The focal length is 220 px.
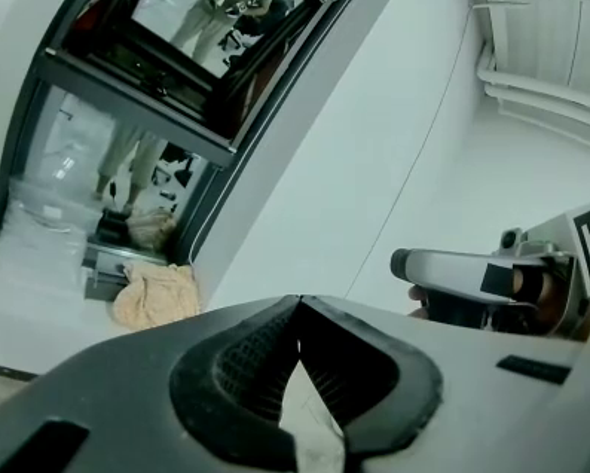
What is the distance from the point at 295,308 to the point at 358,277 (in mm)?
1369

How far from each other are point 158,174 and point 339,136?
87.8 cm

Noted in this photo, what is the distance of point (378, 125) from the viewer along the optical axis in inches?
30.68

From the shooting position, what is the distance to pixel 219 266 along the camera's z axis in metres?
0.793

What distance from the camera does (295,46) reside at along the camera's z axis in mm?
667

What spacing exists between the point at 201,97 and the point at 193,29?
1.333 feet

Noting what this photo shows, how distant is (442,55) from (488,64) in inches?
31.02

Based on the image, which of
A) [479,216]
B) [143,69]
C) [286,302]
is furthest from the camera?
[479,216]

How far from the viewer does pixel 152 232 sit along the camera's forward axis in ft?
3.381

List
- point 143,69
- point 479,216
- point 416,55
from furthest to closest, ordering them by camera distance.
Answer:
point 479,216 > point 143,69 > point 416,55

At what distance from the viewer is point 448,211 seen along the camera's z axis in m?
1.585

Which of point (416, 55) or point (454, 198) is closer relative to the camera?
point (416, 55)

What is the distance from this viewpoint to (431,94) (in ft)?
2.945

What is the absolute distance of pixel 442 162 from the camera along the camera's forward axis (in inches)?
53.30

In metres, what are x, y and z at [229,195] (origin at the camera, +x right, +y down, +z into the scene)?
(-0.254, -0.153, 0.846)

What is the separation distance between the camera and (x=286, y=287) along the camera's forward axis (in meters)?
0.980

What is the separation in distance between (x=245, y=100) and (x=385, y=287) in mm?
1558

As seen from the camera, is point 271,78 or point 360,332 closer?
point 360,332

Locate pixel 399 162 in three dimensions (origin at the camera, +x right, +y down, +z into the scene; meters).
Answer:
(0.516, -0.348, 1.008)

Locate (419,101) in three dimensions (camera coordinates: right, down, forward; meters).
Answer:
(0.605, -0.619, 0.864)

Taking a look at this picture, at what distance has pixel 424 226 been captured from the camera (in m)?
1.678

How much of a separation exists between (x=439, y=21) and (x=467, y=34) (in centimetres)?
50.2

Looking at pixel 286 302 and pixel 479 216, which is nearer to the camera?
pixel 286 302
